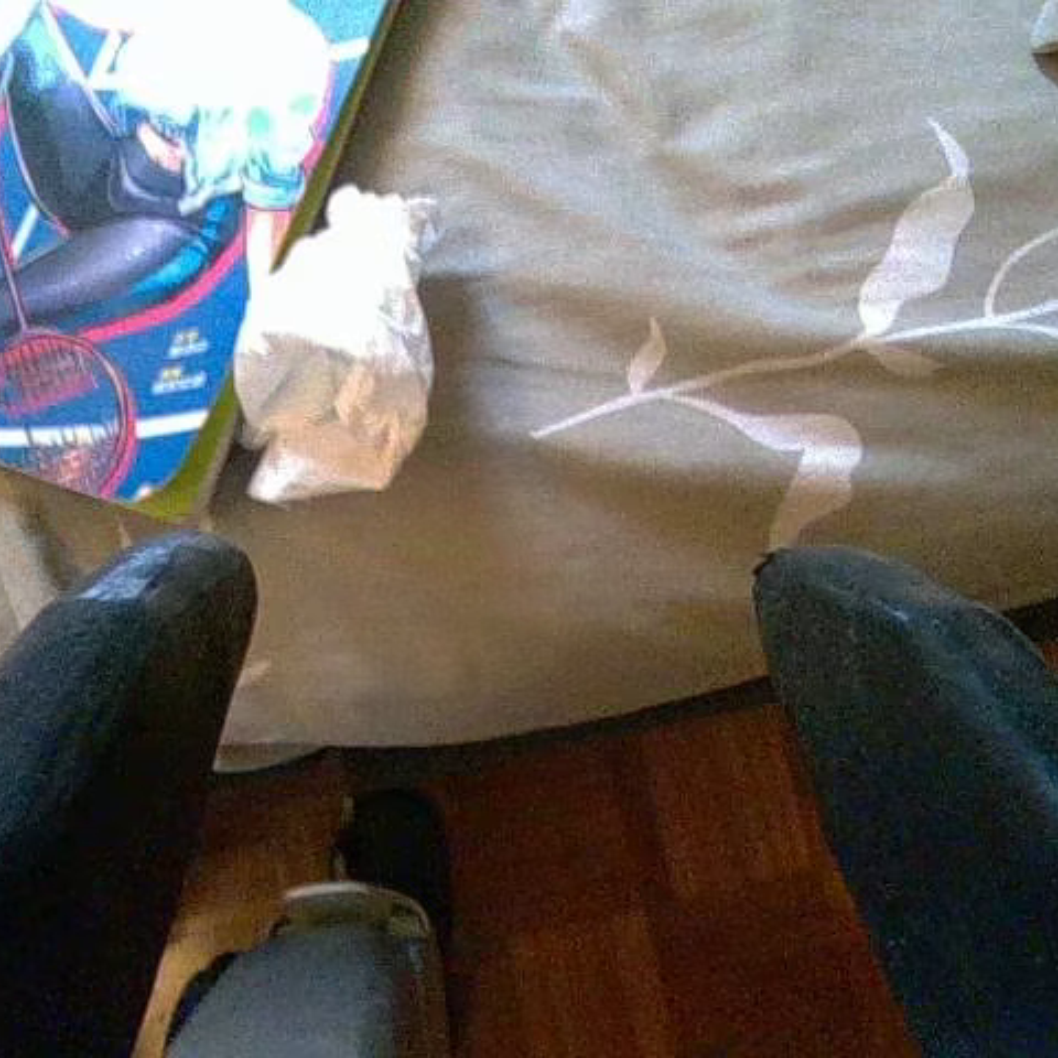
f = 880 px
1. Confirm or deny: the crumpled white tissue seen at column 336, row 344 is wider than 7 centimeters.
No
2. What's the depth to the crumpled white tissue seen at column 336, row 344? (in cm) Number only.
17.7
